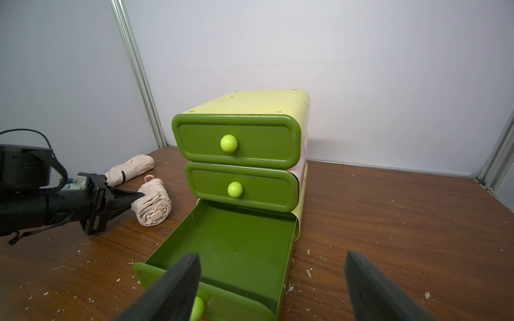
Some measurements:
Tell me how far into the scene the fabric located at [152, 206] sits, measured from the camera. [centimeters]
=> It's 39.9 cm away.
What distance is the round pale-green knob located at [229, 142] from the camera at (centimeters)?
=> 25.1 cm from the camera.
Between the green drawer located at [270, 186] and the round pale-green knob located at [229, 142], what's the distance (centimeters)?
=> 8.9 cm
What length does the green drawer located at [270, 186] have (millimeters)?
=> 194 mm or so.
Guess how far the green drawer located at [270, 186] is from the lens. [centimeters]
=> About 27.9 cm.
